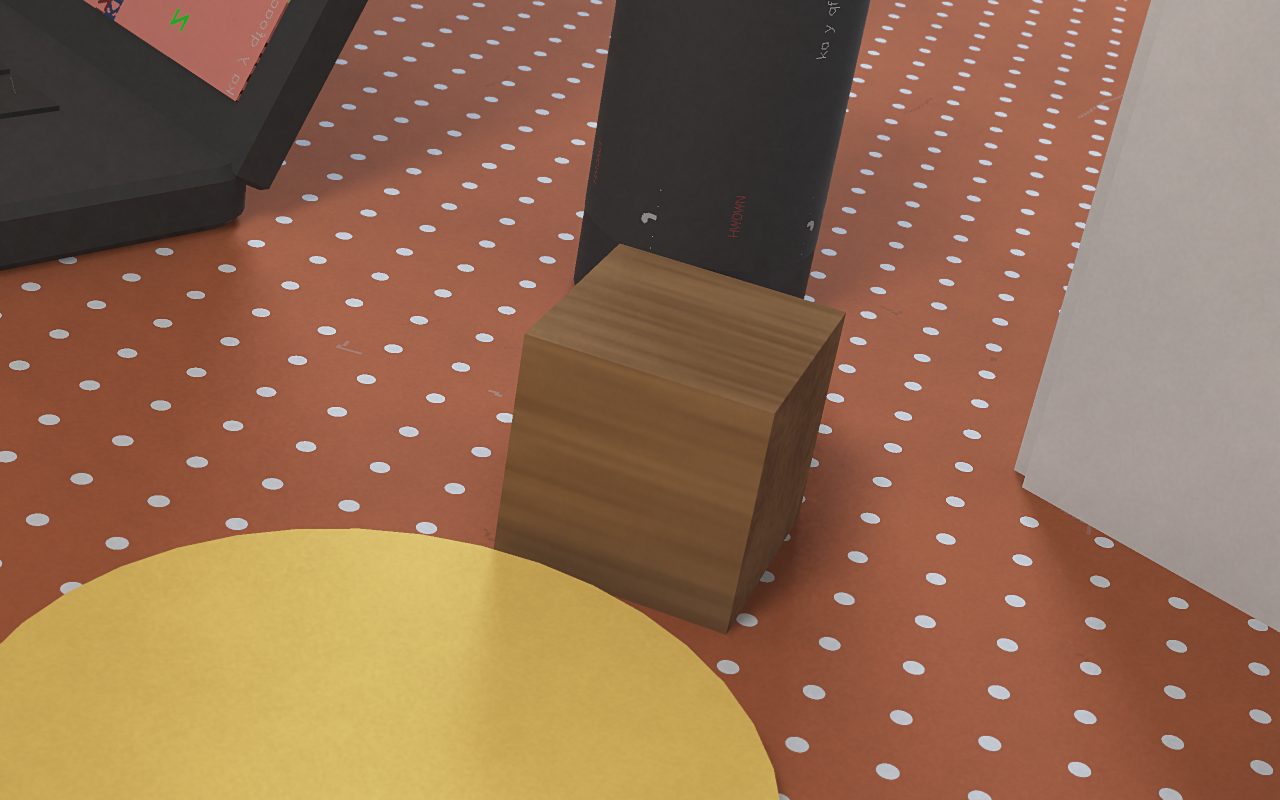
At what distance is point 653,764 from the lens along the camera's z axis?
0.766 ft

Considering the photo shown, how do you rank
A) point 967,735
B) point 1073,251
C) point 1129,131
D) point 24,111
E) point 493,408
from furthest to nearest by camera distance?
point 1073,251, point 24,111, point 493,408, point 1129,131, point 967,735

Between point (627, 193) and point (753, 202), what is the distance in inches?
0.86

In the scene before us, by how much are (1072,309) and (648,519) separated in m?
0.083

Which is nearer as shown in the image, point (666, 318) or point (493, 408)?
point (666, 318)

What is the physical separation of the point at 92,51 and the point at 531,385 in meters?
0.162

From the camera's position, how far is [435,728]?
9.17 inches

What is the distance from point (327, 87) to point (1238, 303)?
0.698 ft

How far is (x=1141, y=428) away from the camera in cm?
29.6

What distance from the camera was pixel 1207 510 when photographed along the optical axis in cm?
29.2

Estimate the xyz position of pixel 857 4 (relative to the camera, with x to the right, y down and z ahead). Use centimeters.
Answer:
(3.6, -6.5, 31.9)

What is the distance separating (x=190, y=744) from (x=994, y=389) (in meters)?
0.170

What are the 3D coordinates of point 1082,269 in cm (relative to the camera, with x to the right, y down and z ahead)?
(6.8, -2.0, 30.0)

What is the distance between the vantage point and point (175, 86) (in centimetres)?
36.0

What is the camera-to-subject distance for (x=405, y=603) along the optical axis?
0.254 m

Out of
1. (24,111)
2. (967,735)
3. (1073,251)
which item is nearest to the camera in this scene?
(967,735)

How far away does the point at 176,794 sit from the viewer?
0.709 ft

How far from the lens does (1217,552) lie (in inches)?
11.51

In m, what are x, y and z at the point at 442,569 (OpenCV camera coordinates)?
(-0.026, 0.023, 0.262)

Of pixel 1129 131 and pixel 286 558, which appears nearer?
pixel 286 558

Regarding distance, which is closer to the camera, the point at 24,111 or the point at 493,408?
the point at 493,408

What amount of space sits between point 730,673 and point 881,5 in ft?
1.039

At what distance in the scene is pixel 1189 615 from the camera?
289 mm
